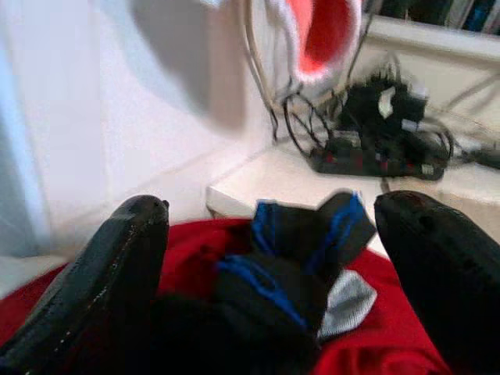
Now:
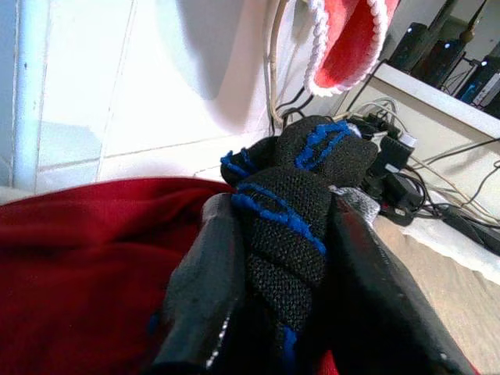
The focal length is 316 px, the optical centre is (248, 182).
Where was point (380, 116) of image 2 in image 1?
[383, 71]
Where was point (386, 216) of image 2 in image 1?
[412, 175]
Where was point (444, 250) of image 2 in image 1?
[484, 195]
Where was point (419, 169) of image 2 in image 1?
[438, 115]
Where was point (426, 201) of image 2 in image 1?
[455, 150]
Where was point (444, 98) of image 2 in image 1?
[449, 34]
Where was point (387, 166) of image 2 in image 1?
[403, 123]
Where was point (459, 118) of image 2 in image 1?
[471, 51]
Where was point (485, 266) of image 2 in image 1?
out of view
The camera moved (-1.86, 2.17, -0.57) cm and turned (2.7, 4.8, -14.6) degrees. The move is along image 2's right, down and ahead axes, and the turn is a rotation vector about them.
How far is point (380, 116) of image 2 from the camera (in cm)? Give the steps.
In image 1: (383, 71)
Lens distortion: small
Corrected for the turn = (383, 71) rotated by (-2.7, -4.8, 14.6) degrees = (372, 123)
Parallax in x = 372 − 380 = -8 px, too small to triangulate
Depth by eye ≈ 77.7 cm
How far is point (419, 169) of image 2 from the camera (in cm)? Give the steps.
In image 1: (438, 115)
Lens distortion: small
Corrected for the turn = (438, 115) rotated by (-2.7, -4.8, 14.6) degrees = (411, 177)
Parallax in x = 411 − 419 = -8 px, too small to triangulate
Depth by eye ≈ 76.2 cm
